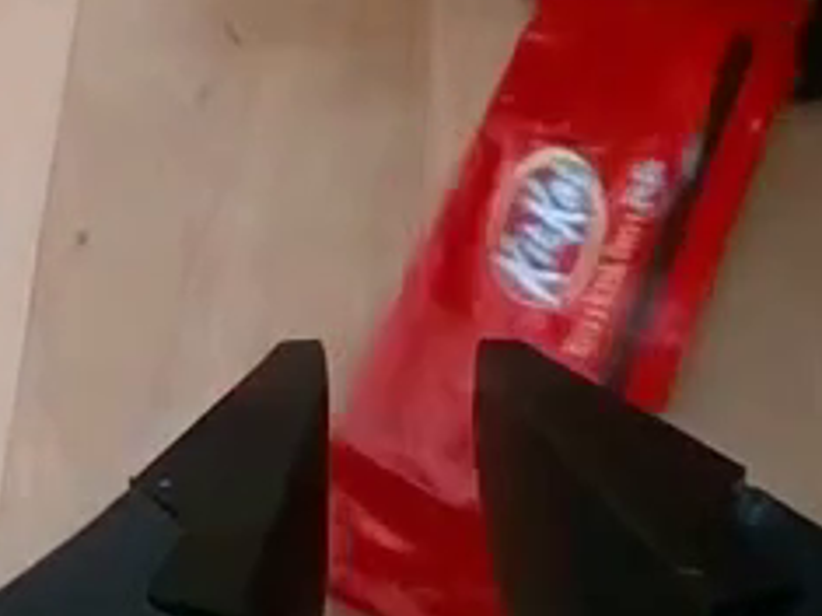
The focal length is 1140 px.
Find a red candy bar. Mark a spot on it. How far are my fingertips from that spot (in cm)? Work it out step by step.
Where the fingertips would meet: pixel (403, 411), depth ≈ 11.0 cm
Red candy bar: pixel (564, 260), depth ≈ 12.9 cm
Ahead = object depth - fingertip depth = 12.9 - 11.0 = 1.9 cm
Right of the fingertips ≈ 2.0 cm
Down from the fingertips ≈ -1.4 cm
Total distance = √(ahead² + right² + down²) = √(1.9² + 2.0² + (-1.4)²) = 3.1 cm
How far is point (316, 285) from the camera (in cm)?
13.8
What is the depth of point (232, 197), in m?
0.143
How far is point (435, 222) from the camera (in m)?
0.137
